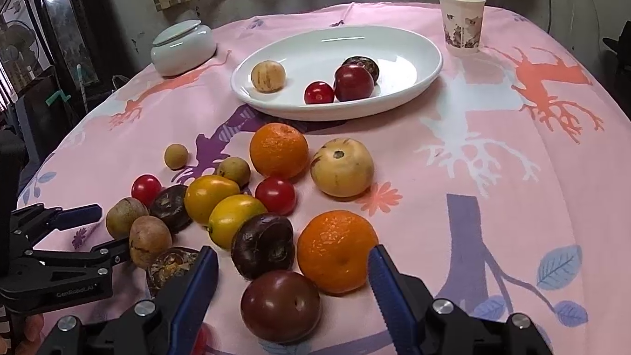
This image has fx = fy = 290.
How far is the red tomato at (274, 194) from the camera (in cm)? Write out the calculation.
True size ≈ 3.0 cm
Opposite edges: (255, 190), (296, 200)
Apparent size = √((296 − 255)² + (200 − 190)²) = 42 px
Depth = focal length × true size ÷ apparent size = 290 × 3.0 ÷ 42 = 20.7 cm
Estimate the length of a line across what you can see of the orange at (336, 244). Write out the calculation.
True size ≈ 4.4 cm
Opposite edges: (323, 290), (347, 211)
Apparent size = √((347 − 323)² + (290 − 211)²) = 83 px
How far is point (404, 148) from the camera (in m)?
0.228
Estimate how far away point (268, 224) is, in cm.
15.9
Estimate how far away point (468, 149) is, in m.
0.207
